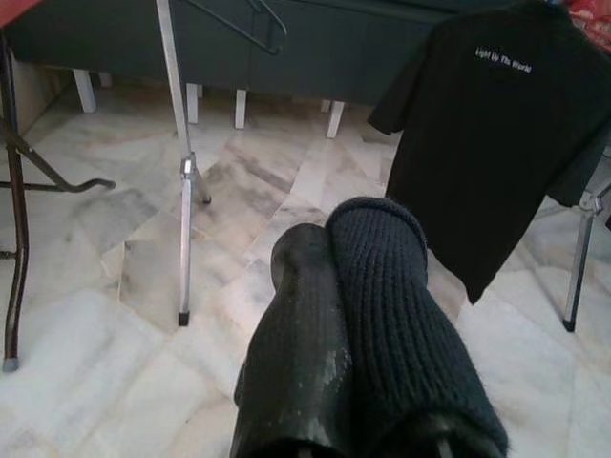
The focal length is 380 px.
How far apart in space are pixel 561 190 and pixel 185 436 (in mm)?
845

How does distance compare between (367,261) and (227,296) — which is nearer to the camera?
(367,261)

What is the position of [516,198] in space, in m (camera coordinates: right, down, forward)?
(0.435, -0.068, 0.783)

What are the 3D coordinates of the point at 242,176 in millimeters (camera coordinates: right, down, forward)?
(-214, -192, 1343)

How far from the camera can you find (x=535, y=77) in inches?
25.99

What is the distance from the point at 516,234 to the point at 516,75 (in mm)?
326

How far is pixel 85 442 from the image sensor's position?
0.697m

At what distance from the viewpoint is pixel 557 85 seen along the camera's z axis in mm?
642

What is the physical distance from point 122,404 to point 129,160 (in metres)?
0.825

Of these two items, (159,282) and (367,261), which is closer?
(367,261)

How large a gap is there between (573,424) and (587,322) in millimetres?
370

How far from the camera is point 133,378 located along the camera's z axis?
2.597 ft

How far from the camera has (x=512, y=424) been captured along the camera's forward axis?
2.821ft

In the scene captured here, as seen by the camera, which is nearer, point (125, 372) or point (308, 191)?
point (125, 372)

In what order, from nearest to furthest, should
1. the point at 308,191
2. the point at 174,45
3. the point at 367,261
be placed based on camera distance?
the point at 367,261 < the point at 174,45 < the point at 308,191

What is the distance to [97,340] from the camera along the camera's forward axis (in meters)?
0.837

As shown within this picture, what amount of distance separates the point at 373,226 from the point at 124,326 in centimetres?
91.8

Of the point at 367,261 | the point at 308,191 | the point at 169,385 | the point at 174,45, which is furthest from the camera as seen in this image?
the point at 308,191

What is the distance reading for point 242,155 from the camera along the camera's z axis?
4.722 ft

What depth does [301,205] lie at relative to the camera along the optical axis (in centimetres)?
128.6

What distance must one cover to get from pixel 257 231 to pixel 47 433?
675mm

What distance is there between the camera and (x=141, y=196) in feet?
3.869

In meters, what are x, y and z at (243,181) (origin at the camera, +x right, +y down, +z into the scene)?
(-0.208, -0.173, 1.326)
